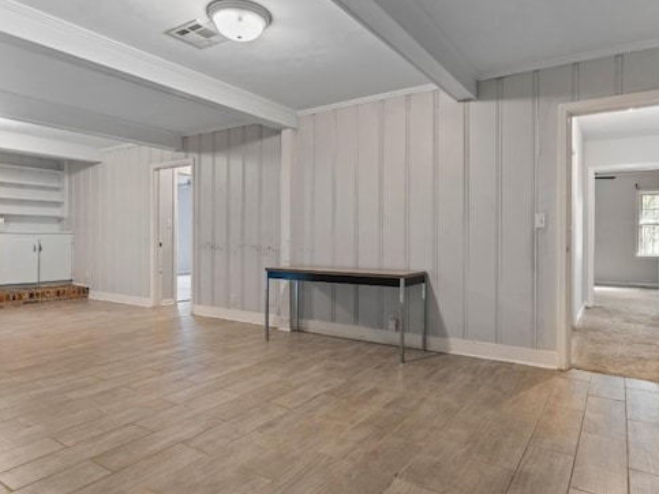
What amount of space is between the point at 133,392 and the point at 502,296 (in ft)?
9.33

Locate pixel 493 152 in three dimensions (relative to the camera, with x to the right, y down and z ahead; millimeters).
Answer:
(1375, -796, 3628)

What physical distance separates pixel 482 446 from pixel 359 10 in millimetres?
2274

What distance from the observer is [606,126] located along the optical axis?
5.65 metres

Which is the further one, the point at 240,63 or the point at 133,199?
the point at 133,199

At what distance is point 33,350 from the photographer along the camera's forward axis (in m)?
4.15

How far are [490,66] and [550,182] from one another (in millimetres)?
1038

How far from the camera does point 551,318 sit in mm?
3415

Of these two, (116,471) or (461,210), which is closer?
(116,471)

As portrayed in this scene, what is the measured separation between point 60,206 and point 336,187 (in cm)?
598

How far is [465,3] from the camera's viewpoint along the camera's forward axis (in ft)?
8.26

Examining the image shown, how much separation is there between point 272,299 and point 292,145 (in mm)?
1755

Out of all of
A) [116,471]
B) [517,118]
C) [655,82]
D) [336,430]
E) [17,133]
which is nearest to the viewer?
[116,471]

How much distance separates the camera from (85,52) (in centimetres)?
295

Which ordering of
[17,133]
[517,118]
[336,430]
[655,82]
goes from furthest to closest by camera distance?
[17,133], [517,118], [655,82], [336,430]

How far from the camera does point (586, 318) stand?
562cm

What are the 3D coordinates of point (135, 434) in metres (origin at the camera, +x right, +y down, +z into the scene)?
(-1.01, 0.97, 2.39)

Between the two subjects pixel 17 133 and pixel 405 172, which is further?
pixel 17 133

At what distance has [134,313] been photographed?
6.09m

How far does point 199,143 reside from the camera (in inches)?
231

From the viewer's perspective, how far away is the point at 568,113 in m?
3.30

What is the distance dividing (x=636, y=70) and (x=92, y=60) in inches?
149

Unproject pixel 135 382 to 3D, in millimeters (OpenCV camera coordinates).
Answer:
(-1357, 951, 3219)
